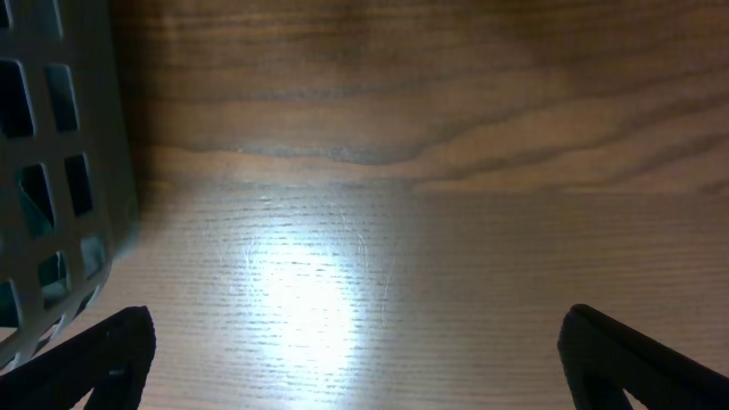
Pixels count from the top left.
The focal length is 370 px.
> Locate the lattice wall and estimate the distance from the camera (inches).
(x=57, y=171), 5.7 inches
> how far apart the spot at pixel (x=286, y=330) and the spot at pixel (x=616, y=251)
Approximately 7.7 inches.
